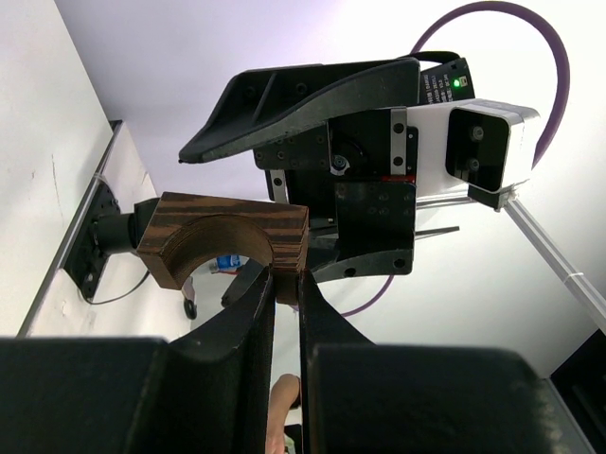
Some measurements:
**With the arch block at (x=227, y=240) as zero, what's the depth of the spot at (x=520, y=335)? A rough figure will do.**
1590 millimeters.

**What's the camera depth reading for the spot at (x=69, y=63)? A rough figure will do.**
607 millimeters.

**Could you estimate how far the spot at (x=598, y=133) is from the camera? A rough figure will do.**
955 millimeters.

**If I'm looking through this camera, how far away is the spot at (x=549, y=329)? A rough figure will do.**
1763 millimeters.

**How far does the spot at (x=418, y=312) lie from the point of view of this shot? A rough figure will do.**
1447 millimeters.

**What is the depth value of the spot at (x=168, y=300)? A rough figure will do.**
976 millimeters.

